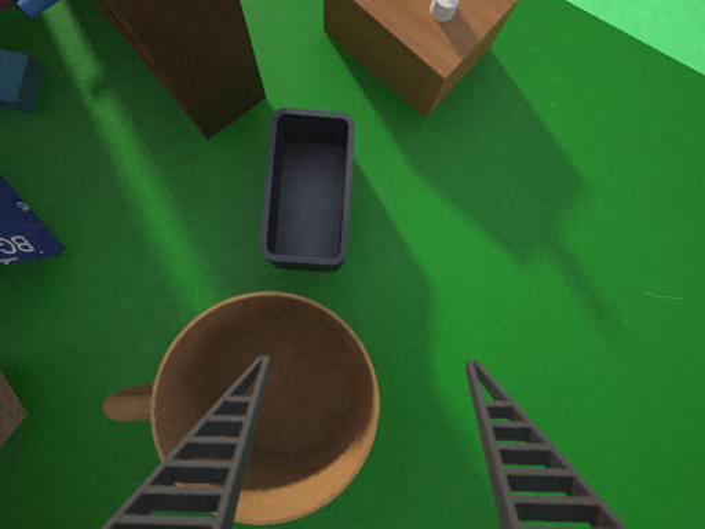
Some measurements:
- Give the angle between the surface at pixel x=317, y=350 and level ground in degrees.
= 0
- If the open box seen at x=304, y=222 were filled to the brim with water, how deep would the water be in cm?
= 3.6
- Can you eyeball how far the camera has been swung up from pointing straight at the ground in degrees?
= 7
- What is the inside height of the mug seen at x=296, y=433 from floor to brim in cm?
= 7.4
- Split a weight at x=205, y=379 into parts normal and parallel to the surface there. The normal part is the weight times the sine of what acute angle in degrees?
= 6
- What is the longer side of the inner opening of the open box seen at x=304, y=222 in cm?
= 7.2
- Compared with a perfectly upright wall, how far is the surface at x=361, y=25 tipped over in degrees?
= 0
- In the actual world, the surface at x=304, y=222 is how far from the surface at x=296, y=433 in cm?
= 11.7
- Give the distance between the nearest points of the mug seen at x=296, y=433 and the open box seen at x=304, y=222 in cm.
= 1.7
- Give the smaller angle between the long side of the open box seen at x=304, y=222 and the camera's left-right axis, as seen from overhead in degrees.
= 86
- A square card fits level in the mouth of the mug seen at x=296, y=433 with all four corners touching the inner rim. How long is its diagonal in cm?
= 8.5
